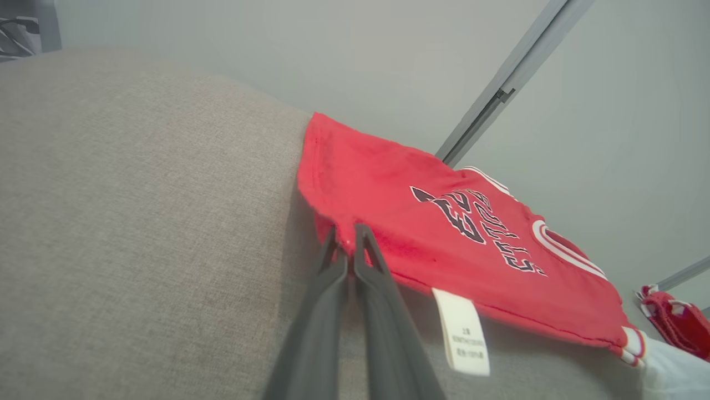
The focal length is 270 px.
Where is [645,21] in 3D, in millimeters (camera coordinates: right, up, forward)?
(575, 340, 490)

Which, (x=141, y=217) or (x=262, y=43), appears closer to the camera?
(x=141, y=217)

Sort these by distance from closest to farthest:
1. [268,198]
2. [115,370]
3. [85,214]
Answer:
[115,370]
[85,214]
[268,198]

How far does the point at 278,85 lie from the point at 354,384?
602 millimetres

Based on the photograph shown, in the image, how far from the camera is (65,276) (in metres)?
0.125

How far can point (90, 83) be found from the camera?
233mm

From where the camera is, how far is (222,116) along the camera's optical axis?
0.901 ft

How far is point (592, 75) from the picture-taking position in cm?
55.9

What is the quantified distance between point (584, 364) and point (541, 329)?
11.4cm

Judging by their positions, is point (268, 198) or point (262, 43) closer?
point (268, 198)

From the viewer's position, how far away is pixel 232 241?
0.576 feet

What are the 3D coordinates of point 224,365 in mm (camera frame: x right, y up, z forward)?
(-62, -83, 130)

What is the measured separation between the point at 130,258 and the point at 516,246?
1.106 feet

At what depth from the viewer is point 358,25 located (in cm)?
53.0

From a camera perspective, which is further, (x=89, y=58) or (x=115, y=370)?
(x=89, y=58)

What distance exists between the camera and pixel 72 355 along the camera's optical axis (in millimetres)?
108

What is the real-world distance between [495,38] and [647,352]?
55.2cm

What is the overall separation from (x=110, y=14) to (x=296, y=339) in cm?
79.0

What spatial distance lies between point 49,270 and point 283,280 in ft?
0.377

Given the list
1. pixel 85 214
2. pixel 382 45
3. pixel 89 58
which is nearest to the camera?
pixel 85 214

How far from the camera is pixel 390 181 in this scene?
28.5 cm

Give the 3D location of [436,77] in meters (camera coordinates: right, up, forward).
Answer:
(0.180, 0.250, 0.583)

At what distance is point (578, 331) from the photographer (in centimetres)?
19.5
